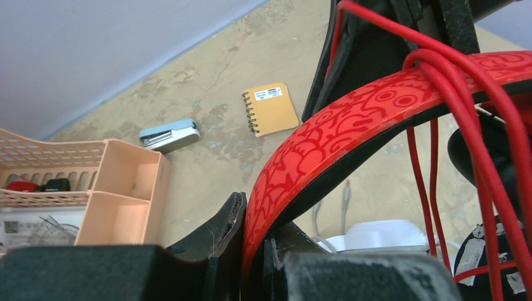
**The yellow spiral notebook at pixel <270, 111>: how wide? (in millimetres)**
83 millimetres

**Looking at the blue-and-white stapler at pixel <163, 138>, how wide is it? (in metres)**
0.050 metres

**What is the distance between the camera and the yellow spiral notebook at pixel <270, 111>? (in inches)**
19.4 inches

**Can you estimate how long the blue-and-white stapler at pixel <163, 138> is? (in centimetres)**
9.9 centimetres

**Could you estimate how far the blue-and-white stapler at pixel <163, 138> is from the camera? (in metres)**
0.474 metres

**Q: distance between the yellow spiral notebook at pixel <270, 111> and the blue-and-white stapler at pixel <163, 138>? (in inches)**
7.7 inches

